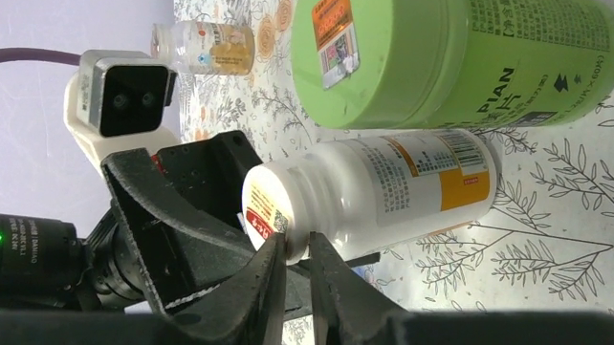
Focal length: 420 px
**Question:** Is the green bottle at (438,43) inside 0.03 meters of the manipulator's finger tips? Write 1 for yes and 0 for no.
**Answer:** 0

**Question:** How far off are the gripper fingertips from the white bottle at (373,191)? (Unit: meters) Roughly is fine.
**Answer:** 0.03

